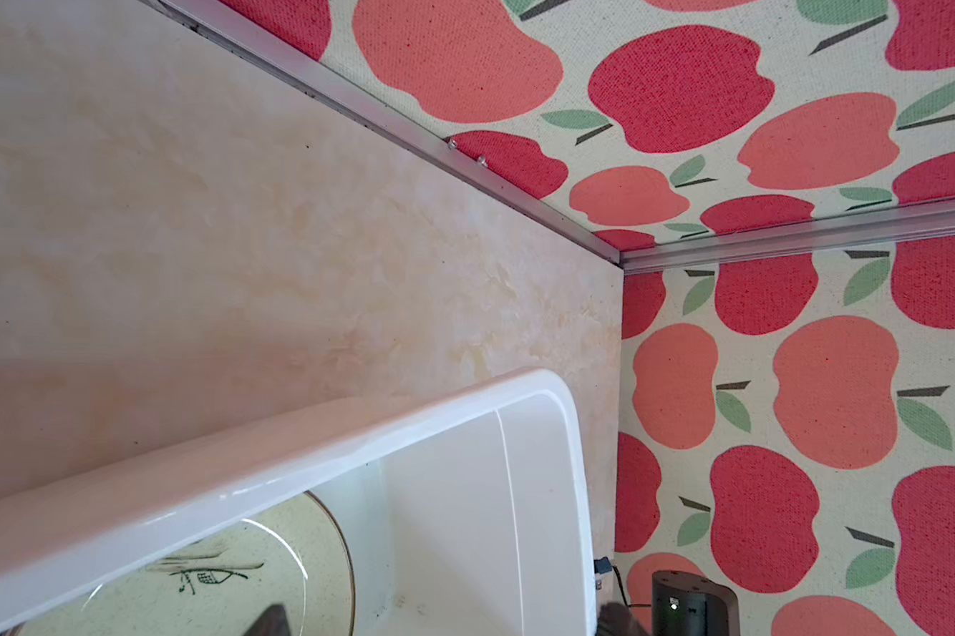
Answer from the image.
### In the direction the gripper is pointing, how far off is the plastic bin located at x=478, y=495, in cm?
21.6 cm

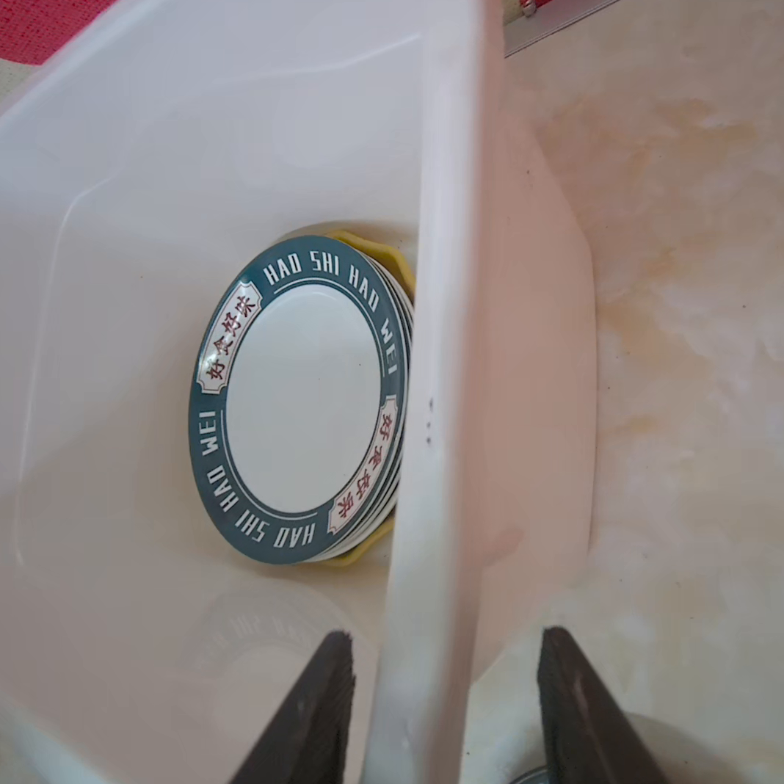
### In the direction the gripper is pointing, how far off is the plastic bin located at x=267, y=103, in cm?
18.2 cm

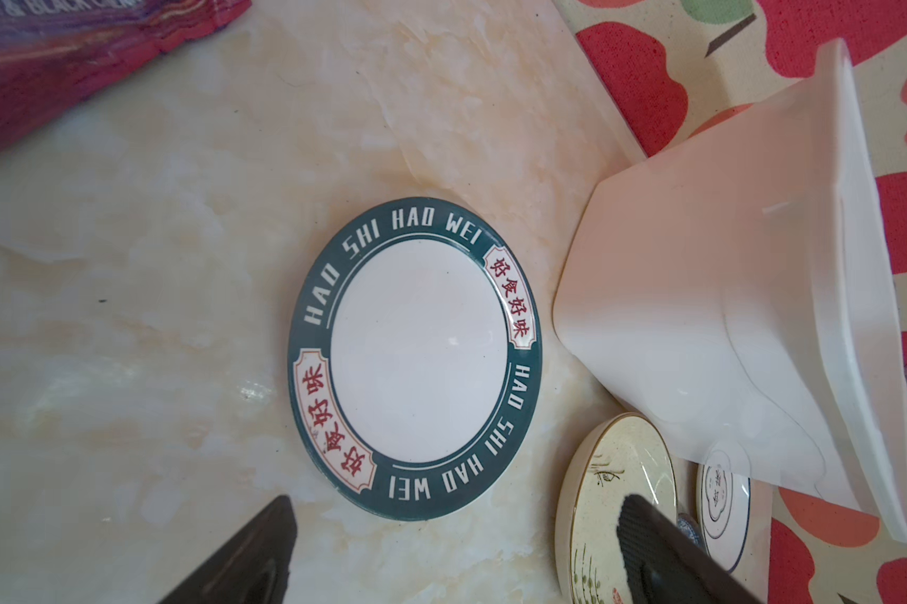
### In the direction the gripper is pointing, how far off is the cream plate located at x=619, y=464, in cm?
18.1 cm

